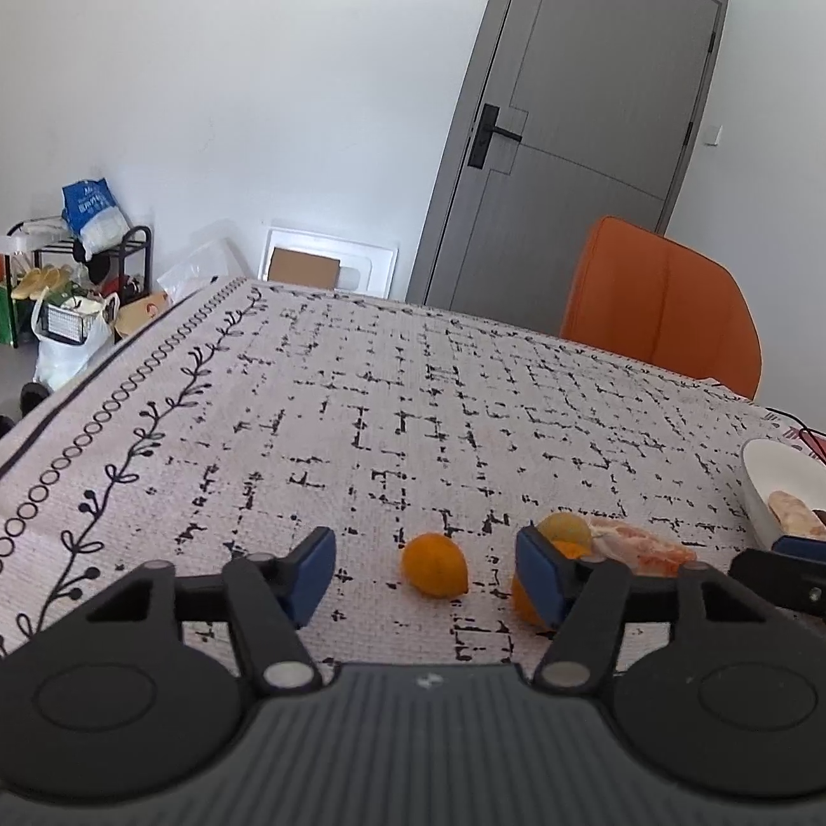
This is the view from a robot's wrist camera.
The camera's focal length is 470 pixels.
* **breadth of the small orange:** 3cm.
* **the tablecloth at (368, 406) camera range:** 28cm.
